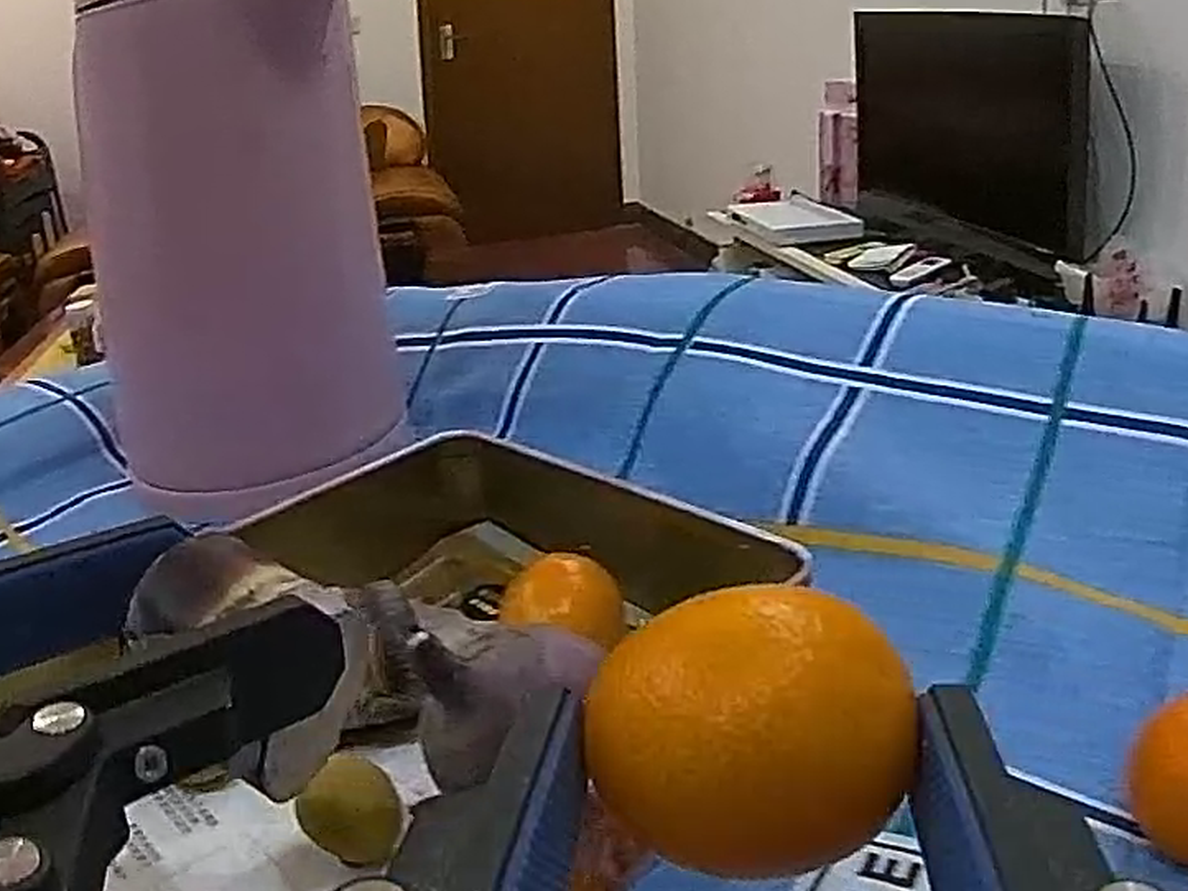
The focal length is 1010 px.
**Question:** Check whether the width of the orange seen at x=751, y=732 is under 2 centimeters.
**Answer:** No

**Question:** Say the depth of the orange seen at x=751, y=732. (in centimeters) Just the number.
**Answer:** 10.4

